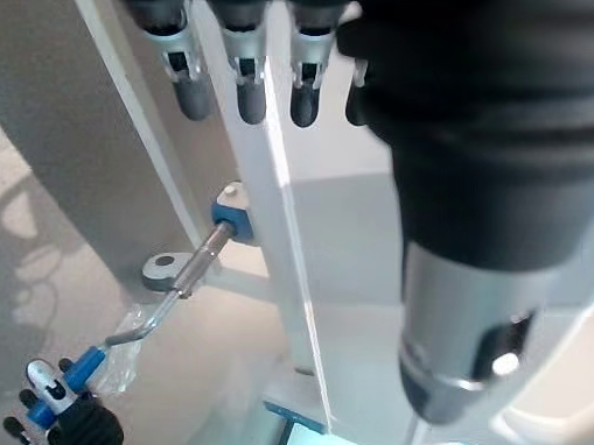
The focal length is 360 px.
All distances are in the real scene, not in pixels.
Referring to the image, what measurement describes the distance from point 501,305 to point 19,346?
0.74 metres

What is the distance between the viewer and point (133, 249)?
0.75 metres

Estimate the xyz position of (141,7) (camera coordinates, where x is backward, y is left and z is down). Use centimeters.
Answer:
(-9.3, 3.8, -5.3)

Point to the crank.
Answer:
(155, 318)

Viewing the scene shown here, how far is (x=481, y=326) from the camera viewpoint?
0.08 metres

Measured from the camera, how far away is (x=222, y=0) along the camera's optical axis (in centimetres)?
7.8

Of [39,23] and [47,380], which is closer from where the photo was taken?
[47,380]

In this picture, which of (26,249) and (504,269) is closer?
(504,269)

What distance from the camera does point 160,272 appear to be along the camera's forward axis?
2.305ft

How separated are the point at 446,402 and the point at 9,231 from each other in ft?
2.16

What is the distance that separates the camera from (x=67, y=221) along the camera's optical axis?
62.3 centimetres

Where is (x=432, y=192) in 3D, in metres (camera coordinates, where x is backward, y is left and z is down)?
(-0.066, -0.024, -0.005)

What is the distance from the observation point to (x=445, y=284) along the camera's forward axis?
7.6 centimetres

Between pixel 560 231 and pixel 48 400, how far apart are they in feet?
1.44

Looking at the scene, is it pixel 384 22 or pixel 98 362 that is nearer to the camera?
pixel 384 22

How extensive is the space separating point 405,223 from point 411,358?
4.1 cm

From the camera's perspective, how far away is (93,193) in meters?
0.65

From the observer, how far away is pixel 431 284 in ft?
0.26
